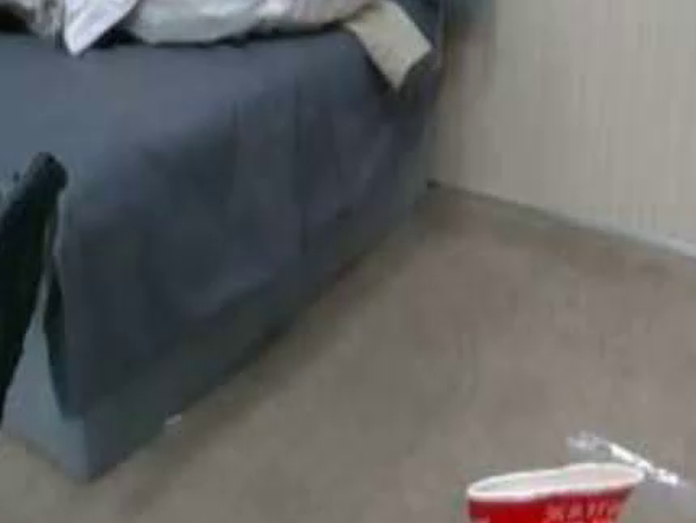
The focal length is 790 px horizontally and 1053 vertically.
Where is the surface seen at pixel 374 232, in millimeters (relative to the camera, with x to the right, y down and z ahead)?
(41, -33, 1222)

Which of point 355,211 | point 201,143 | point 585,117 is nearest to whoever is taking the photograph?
point 201,143

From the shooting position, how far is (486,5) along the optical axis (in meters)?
1.251

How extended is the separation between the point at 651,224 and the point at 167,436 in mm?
753

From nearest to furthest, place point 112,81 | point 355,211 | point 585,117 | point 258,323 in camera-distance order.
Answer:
point 112,81
point 258,323
point 355,211
point 585,117

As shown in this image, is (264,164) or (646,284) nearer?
(264,164)

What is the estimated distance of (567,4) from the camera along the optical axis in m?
1.182

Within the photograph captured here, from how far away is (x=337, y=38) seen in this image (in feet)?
3.359

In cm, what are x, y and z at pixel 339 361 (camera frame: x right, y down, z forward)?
(-1.1, 9.5, 101.2)

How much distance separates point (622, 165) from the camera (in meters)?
1.205

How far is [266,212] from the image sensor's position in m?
0.910

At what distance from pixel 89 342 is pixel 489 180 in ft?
2.578

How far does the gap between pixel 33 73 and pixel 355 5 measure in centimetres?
40.8

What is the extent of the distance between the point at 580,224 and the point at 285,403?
0.574 meters

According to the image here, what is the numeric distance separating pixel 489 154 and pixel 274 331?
47.1 centimetres

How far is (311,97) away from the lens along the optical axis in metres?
0.962

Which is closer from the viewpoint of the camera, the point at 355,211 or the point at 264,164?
the point at 264,164

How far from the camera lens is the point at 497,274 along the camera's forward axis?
3.822 feet

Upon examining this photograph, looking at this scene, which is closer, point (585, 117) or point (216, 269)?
point (216, 269)

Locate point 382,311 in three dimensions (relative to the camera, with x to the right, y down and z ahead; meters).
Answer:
(0.048, 0.052, 1.096)

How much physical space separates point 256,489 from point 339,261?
36.4 centimetres

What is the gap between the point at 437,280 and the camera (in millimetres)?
1153

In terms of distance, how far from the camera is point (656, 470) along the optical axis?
843 mm
